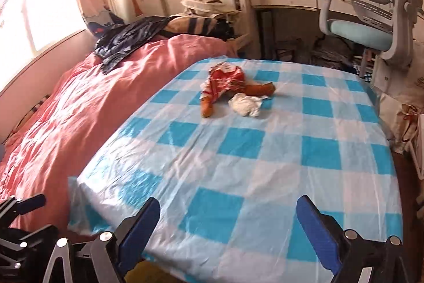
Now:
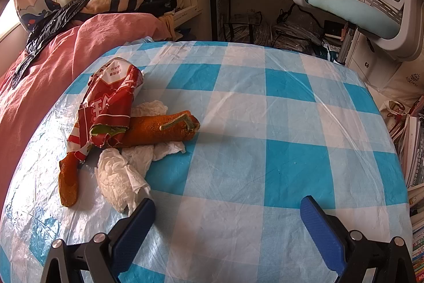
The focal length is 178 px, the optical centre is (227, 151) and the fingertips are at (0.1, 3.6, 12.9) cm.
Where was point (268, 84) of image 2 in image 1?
[303, 80]
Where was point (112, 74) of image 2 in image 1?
[226, 68]
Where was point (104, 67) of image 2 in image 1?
[219, 65]
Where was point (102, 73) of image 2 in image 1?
[219, 67]
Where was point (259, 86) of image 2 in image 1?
[299, 81]
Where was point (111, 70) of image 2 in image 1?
[225, 66]
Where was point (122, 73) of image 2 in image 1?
[232, 68]
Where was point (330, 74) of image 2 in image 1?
[337, 75]
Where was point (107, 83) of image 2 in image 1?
[224, 72]
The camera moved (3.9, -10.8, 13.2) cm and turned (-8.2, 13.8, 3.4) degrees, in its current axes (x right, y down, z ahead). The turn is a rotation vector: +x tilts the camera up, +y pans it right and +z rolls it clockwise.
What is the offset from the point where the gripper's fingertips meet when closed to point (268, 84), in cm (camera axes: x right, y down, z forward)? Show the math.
Match in image 1: (303, 80)
Lens distortion: too large to triangulate
Depth by eye ≈ 18.6 cm
Right of the camera ≈ 4.6 cm
Down from the camera ≈ -7.5 cm
Offset = (right, down, depth) − fingertips = (4.6, -7.5, 18.6) − (0.1, 3.6, 12.9) = (4.5, -11.1, 5.7) cm
Between the fingers? no
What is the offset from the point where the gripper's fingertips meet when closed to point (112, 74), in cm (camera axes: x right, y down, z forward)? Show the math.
Match in image 1: (226, 68)
Lens distortion: too large to triangulate
Depth by eye ≈ 15.4 cm
Right of the camera ≈ -12.9 cm
Down from the camera ≈ -8.6 cm
Offset = (right, down, depth) − fingertips = (-12.9, -8.6, 15.4) − (0.1, 3.6, 12.9) = (-13.0, -12.2, 2.5) cm
Between the fingers? no
